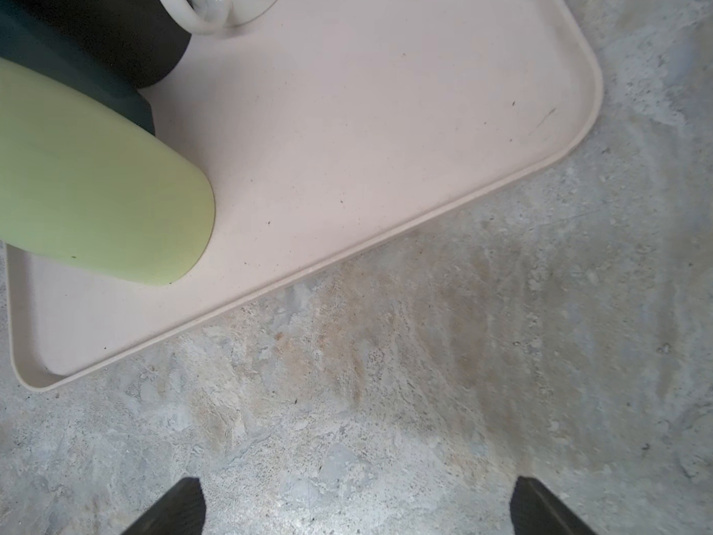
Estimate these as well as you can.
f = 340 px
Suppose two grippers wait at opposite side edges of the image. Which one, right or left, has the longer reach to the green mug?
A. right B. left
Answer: A. right
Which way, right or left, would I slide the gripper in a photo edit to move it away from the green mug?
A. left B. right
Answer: B. right
